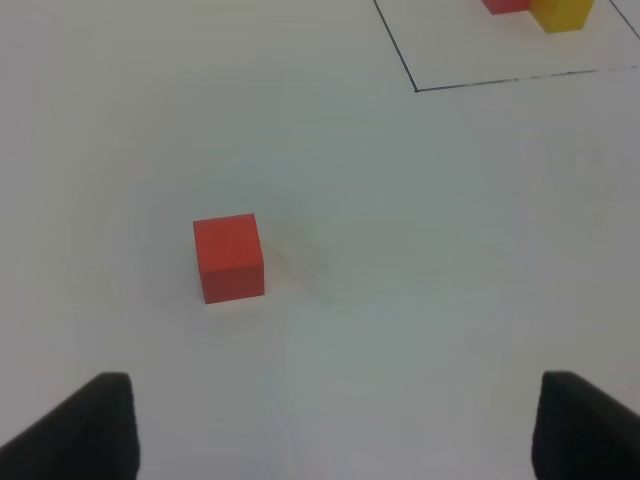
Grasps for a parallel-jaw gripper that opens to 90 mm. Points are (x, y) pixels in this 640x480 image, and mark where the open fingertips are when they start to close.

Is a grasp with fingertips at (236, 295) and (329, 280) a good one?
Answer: No

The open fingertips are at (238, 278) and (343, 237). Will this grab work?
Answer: No

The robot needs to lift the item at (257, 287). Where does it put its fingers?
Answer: [[181, 276], [275, 261]]

